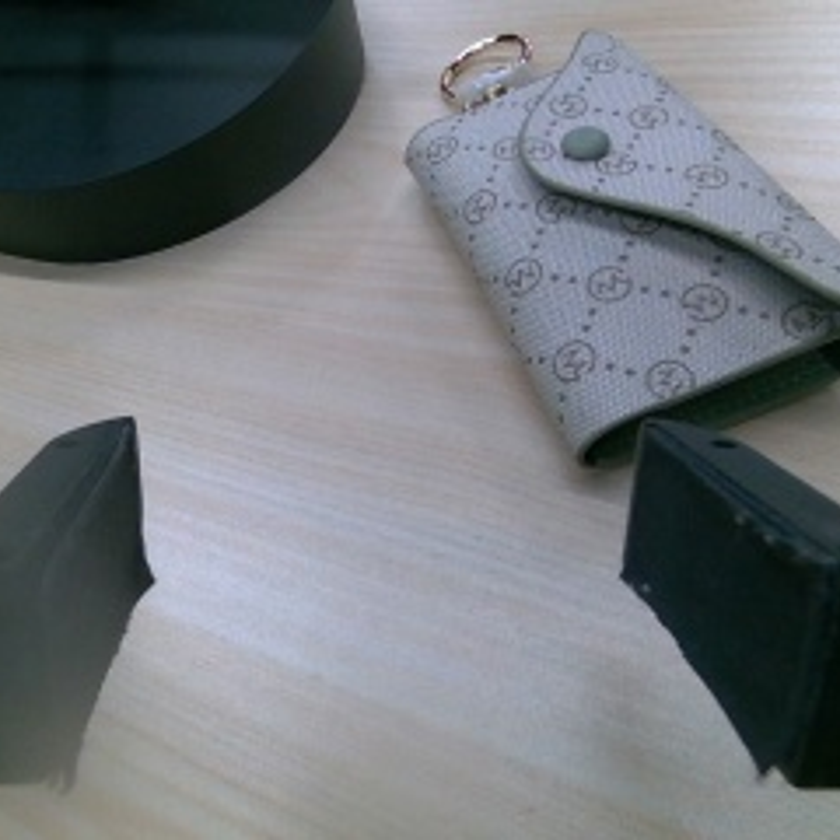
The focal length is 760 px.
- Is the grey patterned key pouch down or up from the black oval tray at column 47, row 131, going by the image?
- Down.
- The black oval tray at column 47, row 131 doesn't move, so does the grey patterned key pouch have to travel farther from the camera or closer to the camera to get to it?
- Farther.
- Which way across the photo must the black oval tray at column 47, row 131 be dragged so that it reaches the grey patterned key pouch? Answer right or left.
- Right.
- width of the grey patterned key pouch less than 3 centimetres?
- No.
